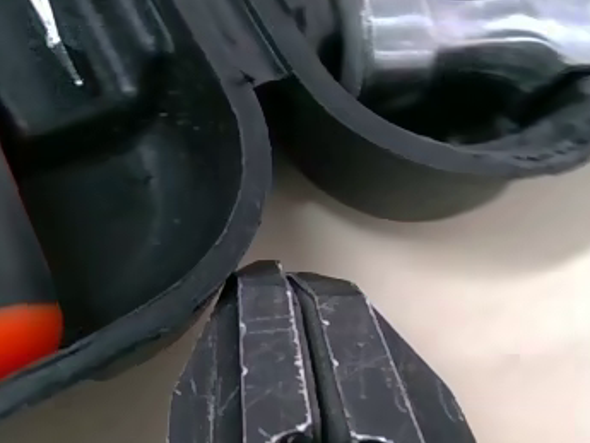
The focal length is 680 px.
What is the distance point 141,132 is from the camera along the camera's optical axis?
0.383ft

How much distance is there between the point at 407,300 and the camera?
12.2 centimetres

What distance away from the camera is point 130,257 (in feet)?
0.364

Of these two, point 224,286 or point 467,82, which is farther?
point 467,82

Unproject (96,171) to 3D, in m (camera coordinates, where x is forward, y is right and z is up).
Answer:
(0.116, -0.035, 0.009)

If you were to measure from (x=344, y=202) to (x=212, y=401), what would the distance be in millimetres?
68

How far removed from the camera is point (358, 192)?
0.123 meters

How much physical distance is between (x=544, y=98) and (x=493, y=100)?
11mm

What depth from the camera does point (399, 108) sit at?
0.403ft

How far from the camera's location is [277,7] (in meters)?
0.118

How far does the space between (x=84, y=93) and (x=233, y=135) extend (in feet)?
0.112

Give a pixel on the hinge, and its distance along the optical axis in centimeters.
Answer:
(243, 12), 11.8 centimeters

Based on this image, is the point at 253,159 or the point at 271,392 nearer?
the point at 271,392

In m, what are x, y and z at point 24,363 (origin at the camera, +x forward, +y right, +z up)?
(0.087, -0.036, -0.019)

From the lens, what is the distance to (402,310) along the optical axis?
12.1cm

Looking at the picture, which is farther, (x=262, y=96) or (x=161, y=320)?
(x=262, y=96)

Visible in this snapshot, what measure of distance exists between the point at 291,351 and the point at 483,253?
6.7cm

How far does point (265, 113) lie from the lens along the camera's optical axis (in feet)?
0.395
